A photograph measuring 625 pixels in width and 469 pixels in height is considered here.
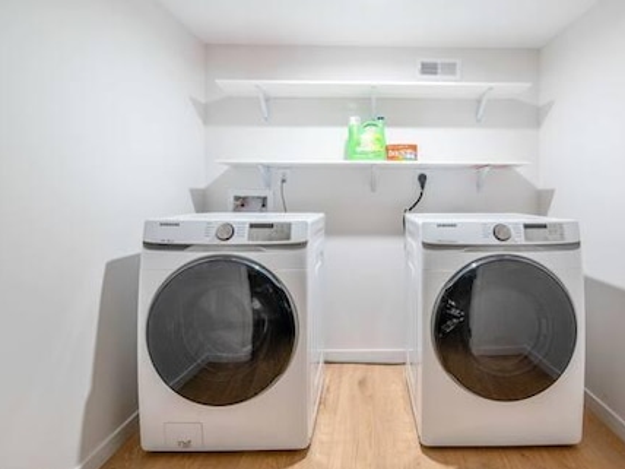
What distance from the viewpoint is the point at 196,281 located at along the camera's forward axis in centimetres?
147

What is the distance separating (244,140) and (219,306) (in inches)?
47.2

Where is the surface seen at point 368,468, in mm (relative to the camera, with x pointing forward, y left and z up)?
(1432, -233, -890)

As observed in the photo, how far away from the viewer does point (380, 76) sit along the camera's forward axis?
212cm

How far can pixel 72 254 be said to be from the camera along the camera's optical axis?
140 cm

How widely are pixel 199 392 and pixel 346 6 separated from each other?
1.82 metres

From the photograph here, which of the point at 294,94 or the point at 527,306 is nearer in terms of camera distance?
the point at 527,306

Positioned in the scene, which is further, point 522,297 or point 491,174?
point 491,174

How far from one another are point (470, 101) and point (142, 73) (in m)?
1.79

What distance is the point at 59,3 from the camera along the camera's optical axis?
50.9 inches

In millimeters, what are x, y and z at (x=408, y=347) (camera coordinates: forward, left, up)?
(1894, -524, -592)

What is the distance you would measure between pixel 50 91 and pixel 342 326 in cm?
178

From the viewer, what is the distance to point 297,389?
148 centimetres

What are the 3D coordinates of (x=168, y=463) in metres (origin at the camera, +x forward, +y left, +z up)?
(1.57, 0.53, -0.87)

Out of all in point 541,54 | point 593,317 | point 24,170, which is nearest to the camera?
point 24,170

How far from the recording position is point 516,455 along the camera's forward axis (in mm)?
1384

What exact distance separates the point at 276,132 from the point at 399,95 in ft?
2.62

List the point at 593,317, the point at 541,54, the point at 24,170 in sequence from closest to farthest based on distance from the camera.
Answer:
the point at 24,170 < the point at 593,317 < the point at 541,54

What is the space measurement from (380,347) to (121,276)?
4.75 feet

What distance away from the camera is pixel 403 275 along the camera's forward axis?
2172mm

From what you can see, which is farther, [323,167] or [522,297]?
[323,167]

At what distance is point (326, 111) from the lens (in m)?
2.20

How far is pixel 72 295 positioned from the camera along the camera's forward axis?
1413 millimetres
